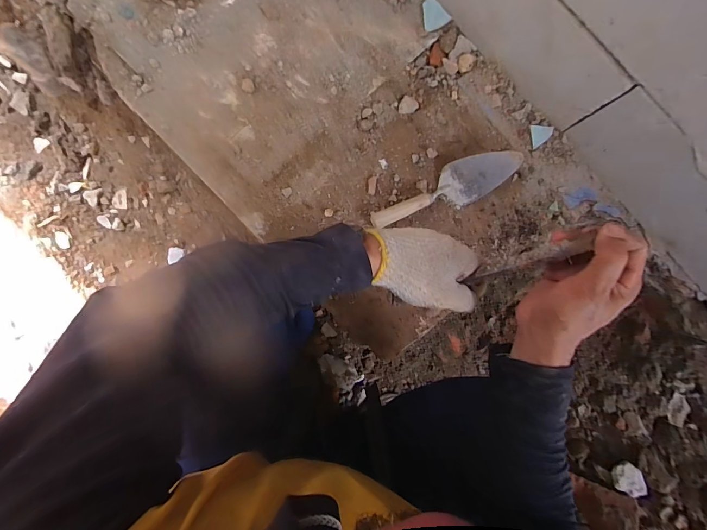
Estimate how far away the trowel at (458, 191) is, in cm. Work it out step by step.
Edges: (373, 226), (520, 152)
Physical size ~ 33.4 cm
Apparent size = sqrt((520 - 373)**2 + (226 - 152)**2) = 165 px
Focal length ~ 350 px
Depth = focal length * physical size / apparent size = 350 * 33.4 / 165 = 70.8 cm
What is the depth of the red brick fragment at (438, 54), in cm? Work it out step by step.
Edges: (438, 42), (432, 66)
Physical size ~ 5.4 cm
Apparent size = sqrt((438 - 432)**2 + (66 - 42)**2) = 25 px
Depth = focal length * physical size / apparent size = 350 * 5.4 / 25 = 75.6 cm
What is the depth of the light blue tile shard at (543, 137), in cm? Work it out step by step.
Edges: (534, 124), (534, 150)
Physical size ~ 5.4 cm
Apparent size = 150 - 124 = 26 px
Depth = focal length * physical size / apparent size = 350 * 5.4 / 26 = 72.7 cm
